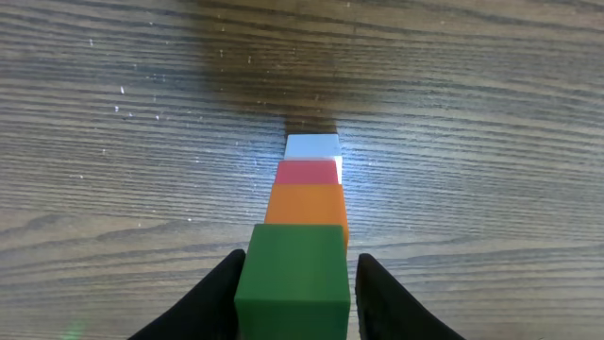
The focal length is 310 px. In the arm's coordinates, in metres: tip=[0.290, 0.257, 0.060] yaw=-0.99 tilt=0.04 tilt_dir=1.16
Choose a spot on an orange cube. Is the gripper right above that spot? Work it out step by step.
Orange cube: pixel (307, 204)
Spot straight below the gripper: (307, 167)
Error right in the image ≈ 0.001 m
Error up in the image ≈ 0.016 m, ignoring height (the point only appears below the landing spot because of the viewpoint)
Image right, in the arm's axes = (cos(yaw), sin(yaw)) = (cos(-0.99), sin(-0.99)) = (0.549, -0.836)
Image up, in the arm's axes = (-sin(yaw), cos(yaw)) = (0.836, 0.549)
Move = error right * image right + error up * image up = 0.001 * (0.549, -0.836) + 0.016 * (0.836, 0.549) = (0.014, 0.008) m
New position = tip + move = (0.290, 0.257) + (0.014, 0.008) = (0.304, 0.265) m
Distance to move = sqrt(0.014^2 + 0.008^2) = 0.016 m
Lined up (within 0.02 m)? 0.016 < 0.02, so yes
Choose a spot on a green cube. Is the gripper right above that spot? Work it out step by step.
Green cube: pixel (293, 274)
Spot straight below the gripper: (307, 167)
Error right in the image ≈ -0.002 m
Error up in the image ≈ 0.016 m, ignoring height (the point only appears below the landing spot because of the viewpoint)
Image right, in the arm's axes = (cos(yaw), sin(yaw)) = (cos(-0.99), sin(-0.99)) = (0.549, -0.836)
Image up, in the arm's axes = (-sin(yaw), cos(yaw)) = (0.836, 0.549)
Move = error right * image right + error up * image up = -0.002 * (0.549, -0.836) + 0.016 * (0.836, 0.549) = (0.012, 0.010) m
New position = tip + move = (0.290, 0.257) + (0.012, 0.010) = (0.302, 0.267) m
Distance to move = sqrt(0.012^2 + 0.010^2) = 0.016 m
Lined up (within 0.02 m)? 0.016 < 0.02, so yes
